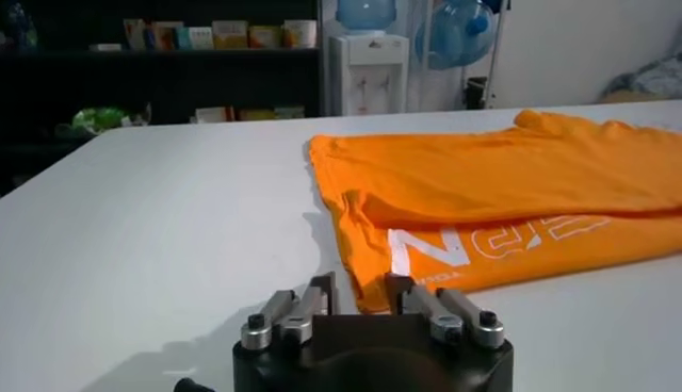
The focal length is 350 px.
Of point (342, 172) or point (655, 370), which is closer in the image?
point (655, 370)

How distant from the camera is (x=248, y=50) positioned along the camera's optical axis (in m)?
1.474

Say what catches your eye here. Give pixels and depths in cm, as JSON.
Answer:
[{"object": "shirt", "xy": [490, 181], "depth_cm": 38.5}]

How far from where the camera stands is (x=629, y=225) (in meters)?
0.297

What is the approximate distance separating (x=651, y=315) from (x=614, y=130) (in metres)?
0.421

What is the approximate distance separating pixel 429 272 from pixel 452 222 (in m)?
0.072

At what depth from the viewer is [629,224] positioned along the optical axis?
0.978 feet

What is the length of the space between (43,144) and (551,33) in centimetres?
261.1

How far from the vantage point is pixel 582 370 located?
0.183m

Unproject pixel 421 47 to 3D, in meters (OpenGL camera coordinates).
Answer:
(0.371, 0.728, -1.675)

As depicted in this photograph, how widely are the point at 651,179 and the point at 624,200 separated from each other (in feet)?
0.297

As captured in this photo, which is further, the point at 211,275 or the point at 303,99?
the point at 303,99

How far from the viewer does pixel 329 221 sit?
0.318m

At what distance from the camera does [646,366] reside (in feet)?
0.604

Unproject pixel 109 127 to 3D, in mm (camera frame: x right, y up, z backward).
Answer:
(-1035, 317, -1528)

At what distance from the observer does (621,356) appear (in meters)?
0.190

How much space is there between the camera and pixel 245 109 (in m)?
1.787

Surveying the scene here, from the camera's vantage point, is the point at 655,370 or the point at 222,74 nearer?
the point at 655,370
